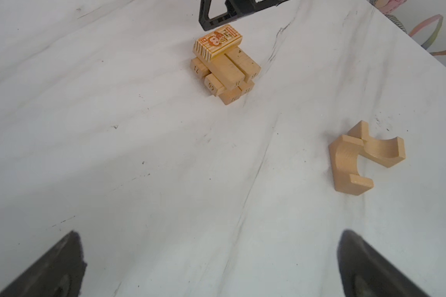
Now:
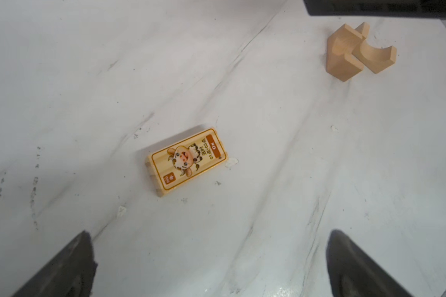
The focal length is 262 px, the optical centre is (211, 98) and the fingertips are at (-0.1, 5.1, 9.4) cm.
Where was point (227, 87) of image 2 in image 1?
[237, 264]
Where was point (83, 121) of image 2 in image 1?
out of view
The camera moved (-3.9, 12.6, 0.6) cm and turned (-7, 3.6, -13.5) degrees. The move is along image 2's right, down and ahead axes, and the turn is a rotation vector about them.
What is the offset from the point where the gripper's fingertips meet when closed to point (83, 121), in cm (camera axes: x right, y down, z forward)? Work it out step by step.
Same point in image 1: out of view, so can't triangulate
Estimated depth ≈ 19.5 cm
Right of the camera = (x − centre x) × depth / focal length = (83 − 211) × 19.5 / 262 = -9.5 cm
Down from the camera = (y − centre y) × depth / focal length = (121 − 98) × 19.5 / 262 = 1.7 cm
From the fingertips = (right, down, depth) − fingertips = (-9.5, 1.7, 19.5) − (-0.1, 5.1, 9.4) = (-9.4, -3.4, 10.1) cm
If I closed now, would that point be between the fingertips? no
